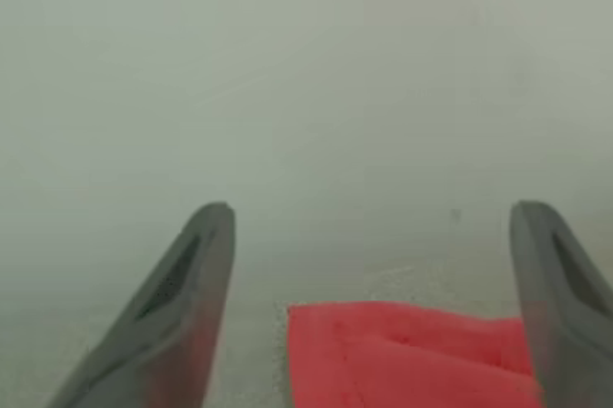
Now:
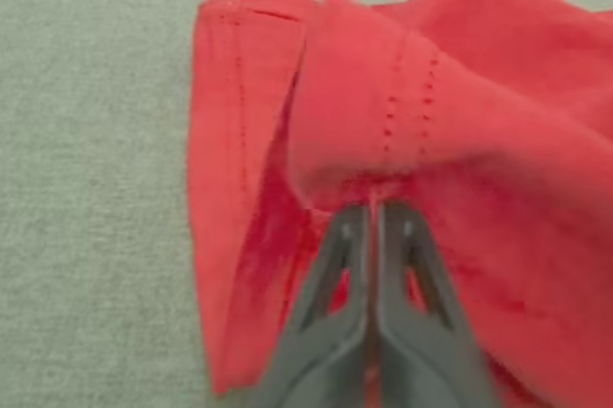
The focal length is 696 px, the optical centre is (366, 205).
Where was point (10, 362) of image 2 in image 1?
out of view
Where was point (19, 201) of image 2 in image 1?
out of view
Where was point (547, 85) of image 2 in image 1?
out of view
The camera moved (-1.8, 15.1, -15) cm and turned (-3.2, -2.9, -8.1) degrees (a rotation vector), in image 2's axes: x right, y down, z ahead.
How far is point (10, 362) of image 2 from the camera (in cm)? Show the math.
Match in image 1: out of view, so can't triangulate
Depth ≈ 15.9 cm
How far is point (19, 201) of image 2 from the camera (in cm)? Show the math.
Match in image 1: out of view, so can't triangulate
Depth ≈ 19.5 cm
